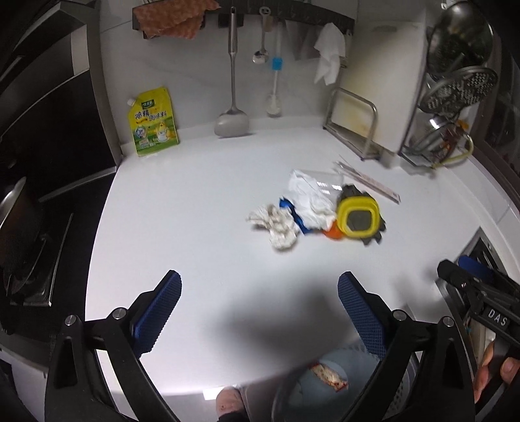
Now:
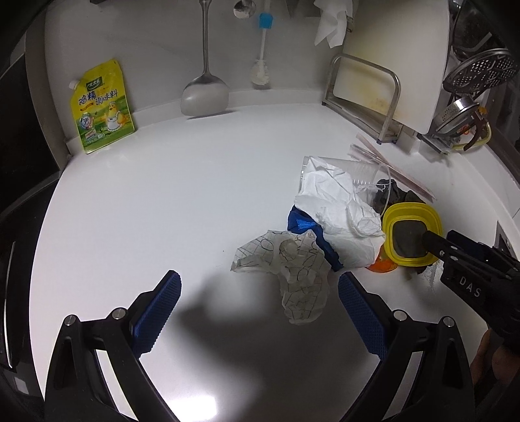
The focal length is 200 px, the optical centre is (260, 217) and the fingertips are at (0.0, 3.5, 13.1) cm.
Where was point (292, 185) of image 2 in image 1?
[286, 187]
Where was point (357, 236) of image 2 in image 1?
[315, 213]
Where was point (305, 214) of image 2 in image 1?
[287, 200]
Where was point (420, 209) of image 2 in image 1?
[368, 202]
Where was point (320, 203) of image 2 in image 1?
[296, 194]
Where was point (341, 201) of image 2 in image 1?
[309, 194]
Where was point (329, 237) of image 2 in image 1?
[298, 212]
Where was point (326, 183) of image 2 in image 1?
[302, 184]
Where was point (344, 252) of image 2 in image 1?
[306, 221]
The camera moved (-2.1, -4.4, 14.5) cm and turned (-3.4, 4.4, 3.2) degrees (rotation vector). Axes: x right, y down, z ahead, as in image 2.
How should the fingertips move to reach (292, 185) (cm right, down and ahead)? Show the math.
Match in image 1: (286, 187)
Lens distortion: small
Without the rotation = (286, 187) rotated by (3.4, -4.4, -3.2) degrees = (269, 174)
Disparity in x = 269 - 292 = -23 px
Pixels from centre = 269 - 260 = 9 px
Depth = (focal length * move right - pixels from centre * move ahead) / disparity = (200 * (-2.1) - 9 * 14.5) / (-23) = (-420 - 130.5) / (-23) = -550.5 / (-23) = 23.9 cm
Right of the camera: about 4.0 cm
Down from the camera: about -3.8 cm
From the fingertips = (right, down, depth) - fingertips = (4.0, -3.8, 23.9) - (0.0, 3.5, 13.1) = (4.0, -7.3, 10.8) cm
Is that point where the fingertips would close? no
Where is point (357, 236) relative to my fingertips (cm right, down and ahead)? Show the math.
Match in image 1: (315, 213)
Lens distortion: too large to triangulate
Estimated depth: about 14.8 cm
Right of the camera: about 7.9 cm
Down from the camera: about 1.6 cm
From the fingertips = (right, down, depth) - fingertips = (7.9, 1.6, 14.8) - (0.0, 3.5, 13.1) = (7.9, -1.9, 1.7) cm
Is that point where the fingertips would close? no
